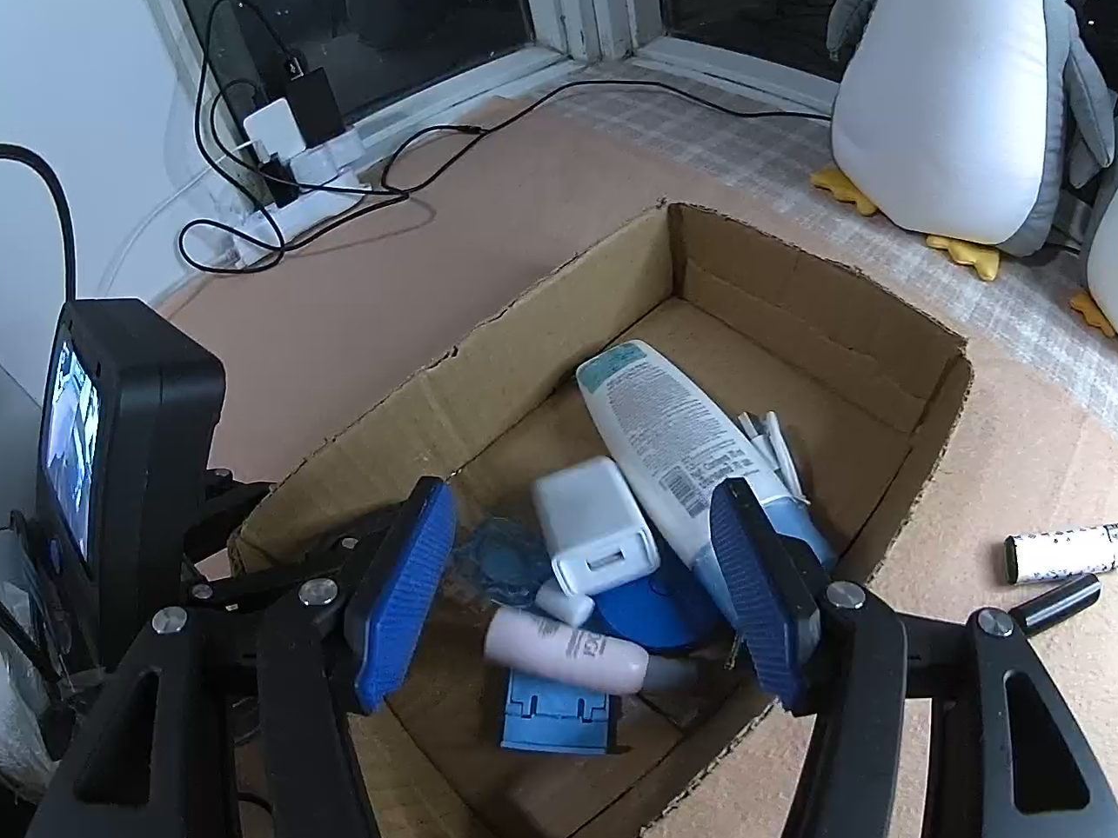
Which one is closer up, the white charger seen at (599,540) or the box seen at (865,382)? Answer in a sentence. Between the white charger seen at (599,540) and the box seen at (865,382), the lens is nearest to the white charger.
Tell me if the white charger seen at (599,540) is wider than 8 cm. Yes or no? No.
